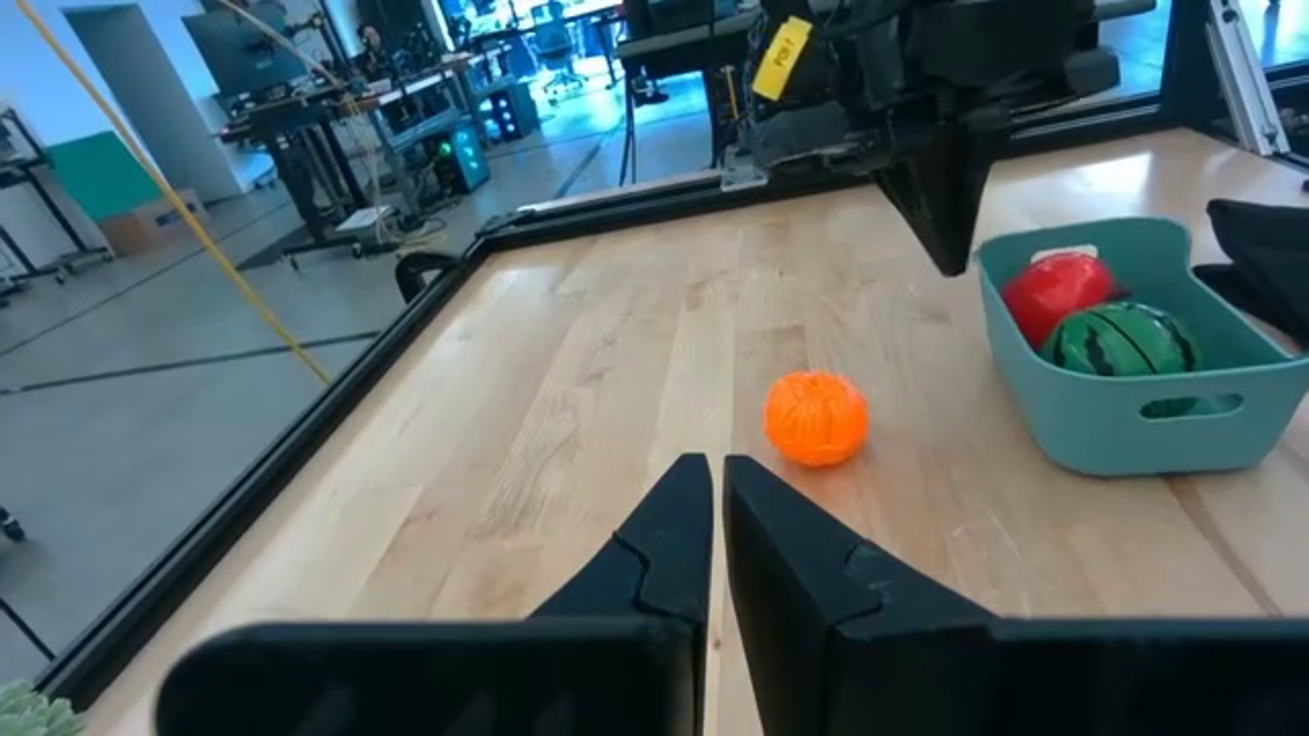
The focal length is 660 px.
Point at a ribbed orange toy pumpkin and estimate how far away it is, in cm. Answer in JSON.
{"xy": [815, 407], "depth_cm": 32.4}
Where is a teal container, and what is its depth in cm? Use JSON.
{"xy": [1093, 430], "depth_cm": 26.7}
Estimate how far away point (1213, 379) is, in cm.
24.5
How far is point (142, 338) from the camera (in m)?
3.799
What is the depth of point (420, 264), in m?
0.714
